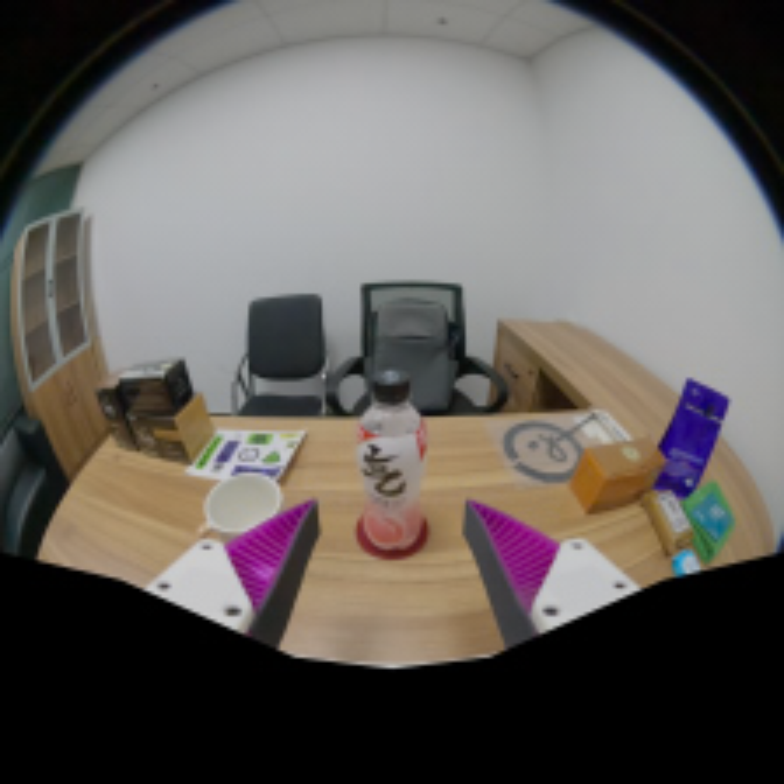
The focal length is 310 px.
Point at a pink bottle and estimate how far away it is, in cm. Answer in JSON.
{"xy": [393, 439], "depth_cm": 24.3}
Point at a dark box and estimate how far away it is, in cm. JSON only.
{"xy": [162, 386], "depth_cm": 37.6}
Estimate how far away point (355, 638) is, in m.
0.22
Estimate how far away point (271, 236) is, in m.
1.35
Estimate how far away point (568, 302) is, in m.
1.35
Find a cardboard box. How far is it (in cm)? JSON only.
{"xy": [607, 477], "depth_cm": 30.8}
